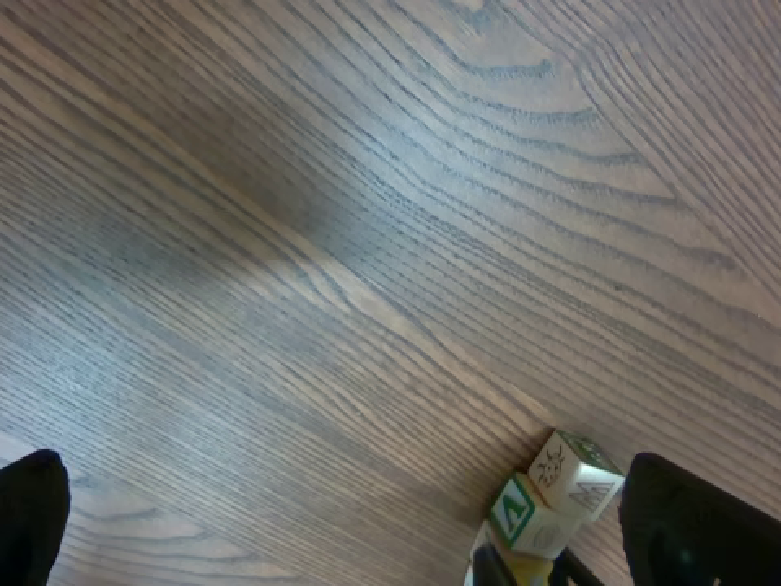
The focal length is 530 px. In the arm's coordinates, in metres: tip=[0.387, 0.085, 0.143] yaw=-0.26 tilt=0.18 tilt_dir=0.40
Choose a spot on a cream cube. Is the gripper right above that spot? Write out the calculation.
Cream cube: pixel (532, 529)
Where the gripper would land: (288, 255)
Error right in the image ≈ 0.121 m
Error up in the image ≈ -0.143 m
Image right, in the arm's axes = (cos(yaw), sin(yaw)) = (cos(-0.26), sin(-0.26)) = (0.966, -0.257)
Image up, in the arm's axes = (-sin(yaw), cos(yaw)) = (0.257, 0.966)
Move = error right × image right + error up × image up = 0.121 × (0.966, -0.257) + (-0.143) × (0.257, 0.966) = (0.080, -0.169) m
Target = tip + move = (0.387, 0.085) + (0.080, -0.169) = (0.467, -0.084) m
Distance to move = √(0.080² + (-0.169)²) = 0.187 m
Lined up (within 0.02 m)? 0.187 ≥ 0.02, so no
